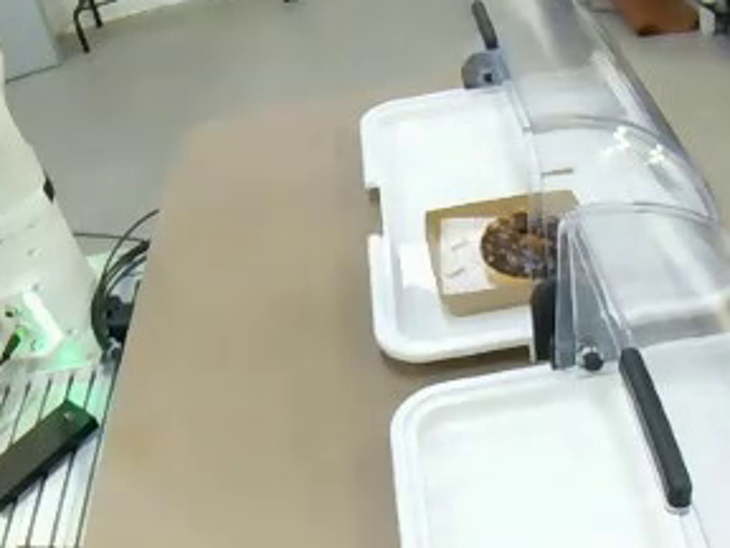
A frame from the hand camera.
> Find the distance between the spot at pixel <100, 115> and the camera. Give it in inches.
The camera sees the spot at pixel <100, 115> at a depth of 138.0 in.
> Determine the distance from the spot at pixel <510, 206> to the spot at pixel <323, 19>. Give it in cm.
Measured in 3D, the distance from the spot at pixel <510, 206> to the spot at pixel <323, 19> is 316.3 cm.
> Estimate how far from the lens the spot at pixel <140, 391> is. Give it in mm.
From the lens, the spot at pixel <140, 391> is about 793 mm away.
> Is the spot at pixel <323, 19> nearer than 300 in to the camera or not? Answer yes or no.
Yes
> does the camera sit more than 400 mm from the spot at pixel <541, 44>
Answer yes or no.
Yes
